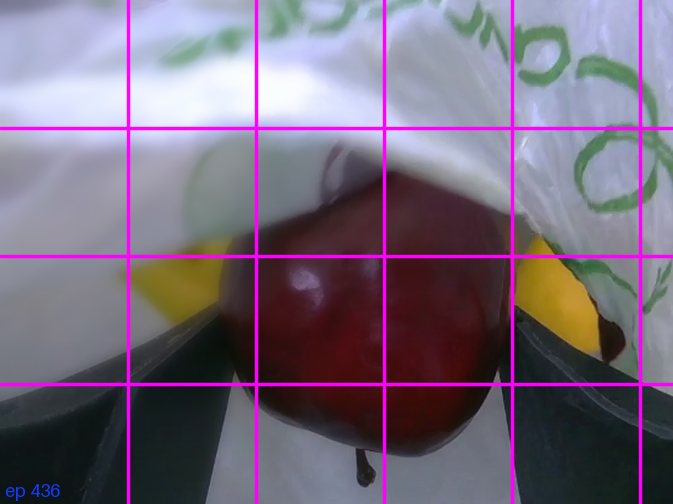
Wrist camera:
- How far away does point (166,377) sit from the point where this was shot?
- It's 104 millimeters away.
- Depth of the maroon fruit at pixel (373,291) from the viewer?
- 106 millimeters, roughly.
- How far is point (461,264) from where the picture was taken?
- That's 112 millimeters.
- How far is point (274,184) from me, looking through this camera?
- Its depth is about 107 millimeters.
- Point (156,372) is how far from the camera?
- Around 100 millimeters.
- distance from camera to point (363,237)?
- About 109 millimeters.
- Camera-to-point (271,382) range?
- Around 115 millimeters.
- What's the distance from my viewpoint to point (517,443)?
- Estimated at 121 millimeters.
